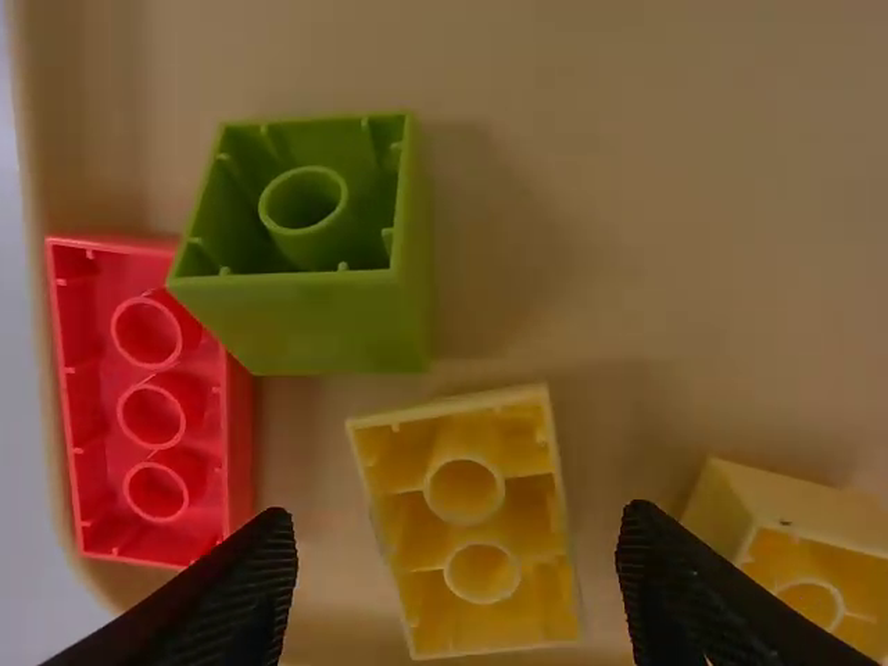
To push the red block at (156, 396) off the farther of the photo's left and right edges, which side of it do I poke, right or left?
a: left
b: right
a
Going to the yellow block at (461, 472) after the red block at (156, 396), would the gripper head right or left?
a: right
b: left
a
